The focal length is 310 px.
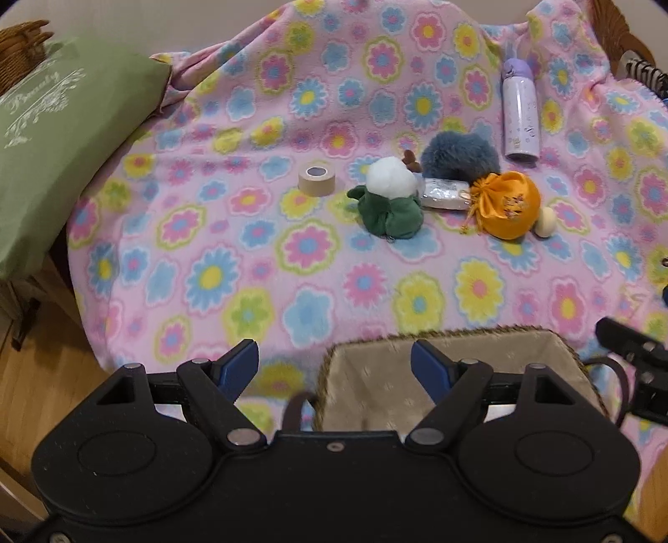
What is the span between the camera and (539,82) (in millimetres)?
392

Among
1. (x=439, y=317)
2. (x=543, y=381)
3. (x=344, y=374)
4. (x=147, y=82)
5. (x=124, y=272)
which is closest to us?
(x=543, y=381)

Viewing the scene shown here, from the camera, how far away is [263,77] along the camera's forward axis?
430 millimetres

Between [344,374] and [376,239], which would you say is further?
[376,239]

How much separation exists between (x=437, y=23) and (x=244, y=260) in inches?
18.80

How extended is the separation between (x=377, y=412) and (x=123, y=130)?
0.524 meters

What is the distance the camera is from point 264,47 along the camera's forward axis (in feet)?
1.294

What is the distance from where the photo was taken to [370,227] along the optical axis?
339 millimetres

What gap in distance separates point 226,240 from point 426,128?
14.22 inches

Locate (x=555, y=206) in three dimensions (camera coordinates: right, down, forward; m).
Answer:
(0.317, -0.096, 0.362)

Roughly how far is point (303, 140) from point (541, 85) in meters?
0.444

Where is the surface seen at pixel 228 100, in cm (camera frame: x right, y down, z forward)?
(-18.7, -29.6, 45.6)

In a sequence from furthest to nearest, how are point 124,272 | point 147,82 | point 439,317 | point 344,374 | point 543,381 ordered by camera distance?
1. point 147,82
2. point 124,272
3. point 439,317
4. point 344,374
5. point 543,381

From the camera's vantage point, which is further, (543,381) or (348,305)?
(348,305)

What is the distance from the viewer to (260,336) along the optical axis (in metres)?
0.269

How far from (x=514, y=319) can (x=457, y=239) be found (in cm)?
10.9

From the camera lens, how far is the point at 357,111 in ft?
1.468

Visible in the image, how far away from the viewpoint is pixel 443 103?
43.9 cm

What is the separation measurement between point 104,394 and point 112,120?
1.478ft

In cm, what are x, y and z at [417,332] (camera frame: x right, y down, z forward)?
(7.1, 5.3, 26.4)

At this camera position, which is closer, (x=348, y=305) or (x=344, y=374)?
(x=344, y=374)

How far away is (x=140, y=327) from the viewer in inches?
11.04

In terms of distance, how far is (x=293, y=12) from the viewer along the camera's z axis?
0.365m
